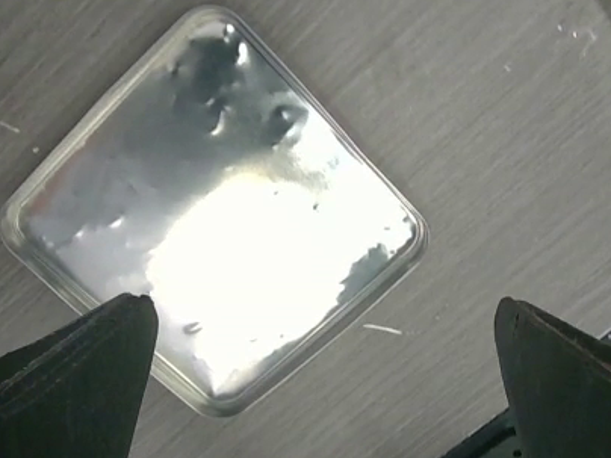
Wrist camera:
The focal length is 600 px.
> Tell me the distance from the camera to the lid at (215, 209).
34.5 centimeters
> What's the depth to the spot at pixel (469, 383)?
37.7 centimeters
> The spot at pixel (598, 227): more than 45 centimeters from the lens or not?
no
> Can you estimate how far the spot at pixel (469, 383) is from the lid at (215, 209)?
19.5 centimeters
